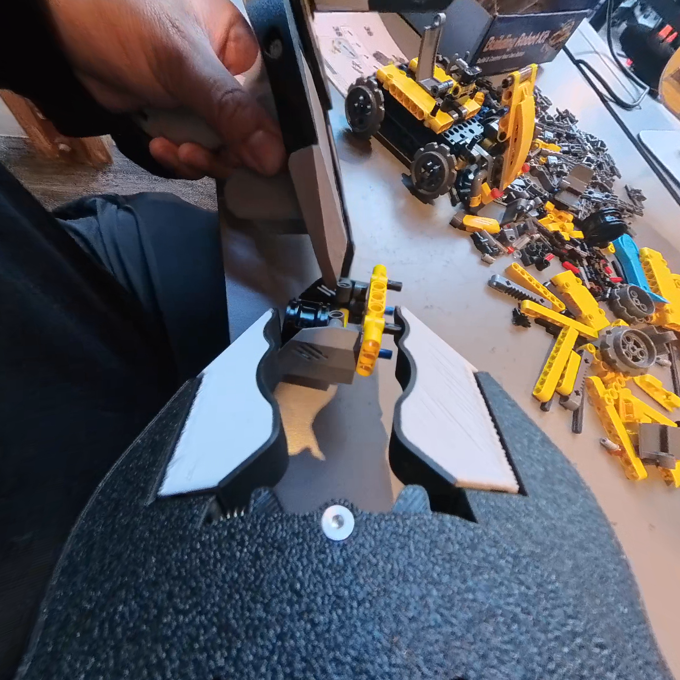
What's the range from the camera to point [550, 422]? Use cm. No need to be exact.
Answer: It's about 20 cm away.
I'd like to know how much farther point [638, 101] is than point [204, 111] from where the camera is. Use cm. No need to be exact.
Answer: 35 cm farther.
is point [167, 66] further away than 30 cm from cam
Write 1 for yes and 0 for no.
Answer: 0
distance camera point [207, 5]
Use cm. No need to be exact.
Answer: Looks like 13 cm.
Point [491, 36] is how far from the camera? Use cm. No need to be exact.
Answer: 32 cm or so.
If I'm looking through this camera, how far away is point [102, 17]? Use cm. No need to be exact.
Answer: Estimated at 12 cm.
